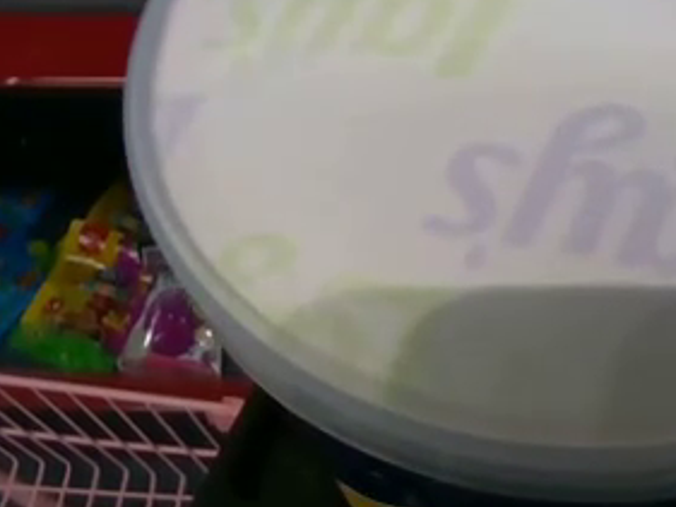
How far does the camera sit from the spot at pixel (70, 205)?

950mm

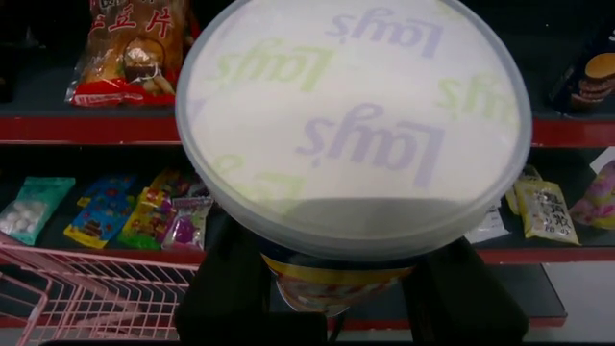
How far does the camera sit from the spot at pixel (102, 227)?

760mm

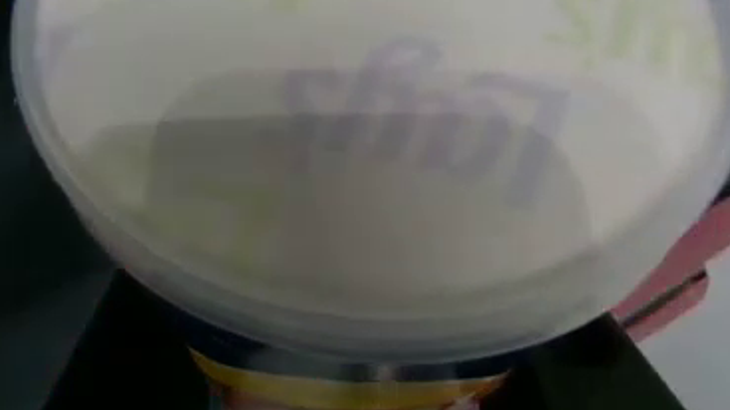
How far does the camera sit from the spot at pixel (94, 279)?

362mm

